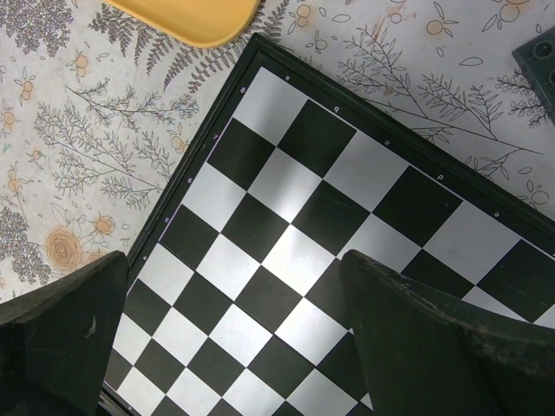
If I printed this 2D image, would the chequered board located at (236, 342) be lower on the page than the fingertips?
yes
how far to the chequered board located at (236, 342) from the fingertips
14.6cm
